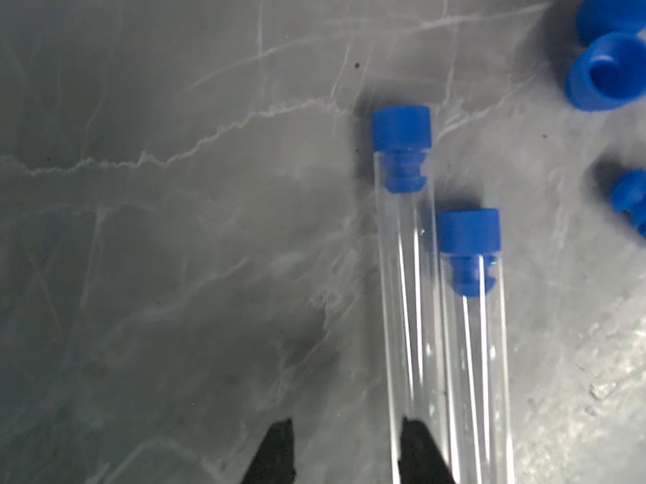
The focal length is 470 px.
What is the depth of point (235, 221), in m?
0.135
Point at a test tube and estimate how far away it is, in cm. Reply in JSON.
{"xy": [466, 229], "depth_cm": 11.4}
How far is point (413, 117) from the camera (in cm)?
11.6
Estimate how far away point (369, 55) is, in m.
0.130
